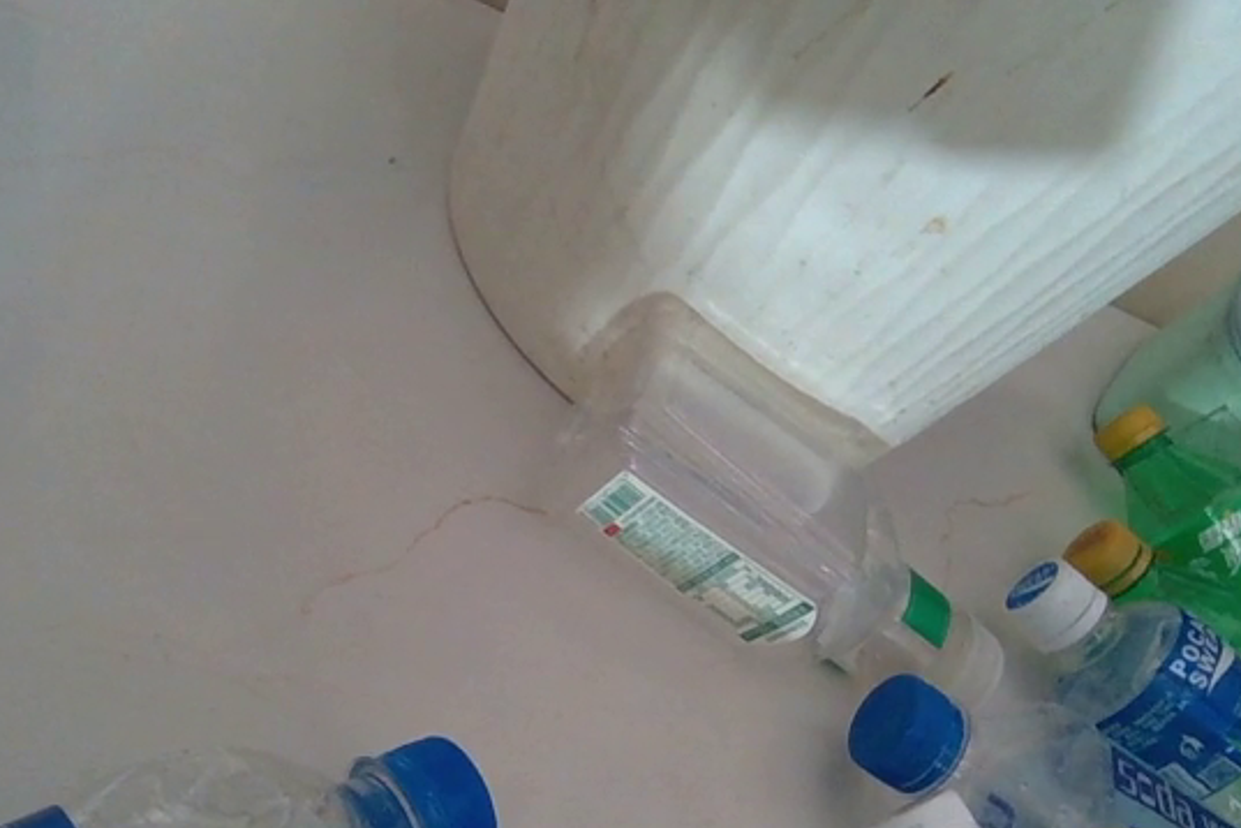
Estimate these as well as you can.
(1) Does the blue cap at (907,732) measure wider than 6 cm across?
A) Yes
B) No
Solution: B)
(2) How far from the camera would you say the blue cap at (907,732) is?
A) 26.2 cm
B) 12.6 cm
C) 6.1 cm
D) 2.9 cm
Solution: A)
